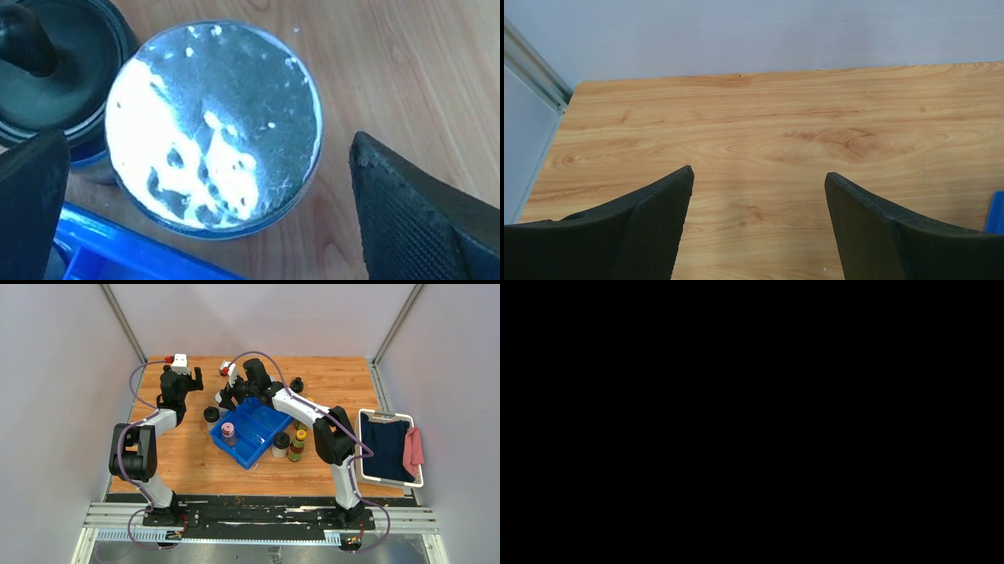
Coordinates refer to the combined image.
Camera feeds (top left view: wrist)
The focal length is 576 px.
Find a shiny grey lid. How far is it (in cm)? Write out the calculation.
Pixel: (212, 127)
Edge pixels: (214, 22), (214, 239)
Size in the image = 239 - 22 = 217 px
Actual size: about 5.6 cm
Depth = focal length * actual size / size in the image = 576 * 5.6 / 217 = 14.9 cm
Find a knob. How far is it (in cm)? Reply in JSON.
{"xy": [45, 67], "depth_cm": 18.3}
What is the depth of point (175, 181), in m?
0.143
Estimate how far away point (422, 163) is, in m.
0.292
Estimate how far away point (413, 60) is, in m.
0.306
